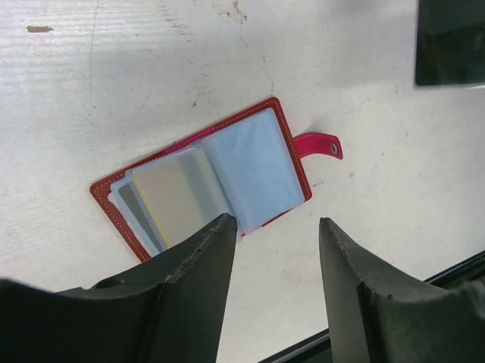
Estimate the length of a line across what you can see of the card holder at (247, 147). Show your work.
Physical size ≈ 19.1 cm
Edge pixels: (120, 232), (322, 133)
Size in pixels = sqrt((322 - 120)^2 + (232 - 133)^2) = 225 px
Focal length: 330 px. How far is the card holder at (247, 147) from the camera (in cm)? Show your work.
Depth = focal length * physical size / size in pixels = 330 * 19.1 / 225 = 28.0 cm
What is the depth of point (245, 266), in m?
0.318
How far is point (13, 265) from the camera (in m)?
0.228
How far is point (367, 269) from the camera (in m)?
0.085
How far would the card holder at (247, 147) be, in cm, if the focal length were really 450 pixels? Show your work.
Depth = focal length * physical size / size in pixels = 450 * 19.1 / 225 = 38.2 cm
